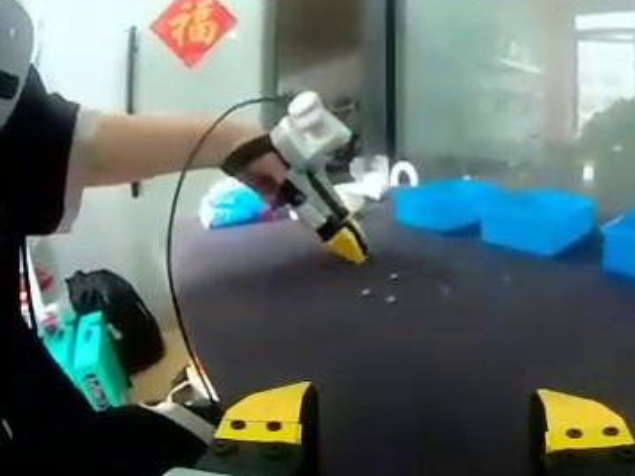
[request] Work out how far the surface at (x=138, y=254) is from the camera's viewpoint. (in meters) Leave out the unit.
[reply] 1.75
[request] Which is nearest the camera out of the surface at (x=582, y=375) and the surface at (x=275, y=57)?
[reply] surface at (x=582, y=375)
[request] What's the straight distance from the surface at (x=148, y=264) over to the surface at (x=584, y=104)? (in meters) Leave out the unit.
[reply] 1.88
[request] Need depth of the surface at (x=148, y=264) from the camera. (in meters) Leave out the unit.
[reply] 1.79
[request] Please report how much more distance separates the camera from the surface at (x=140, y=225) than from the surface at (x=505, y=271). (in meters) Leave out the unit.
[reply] 1.37
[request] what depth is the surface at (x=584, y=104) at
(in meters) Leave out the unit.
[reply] 0.55
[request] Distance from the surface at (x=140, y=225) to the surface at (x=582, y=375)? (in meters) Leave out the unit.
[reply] 1.88
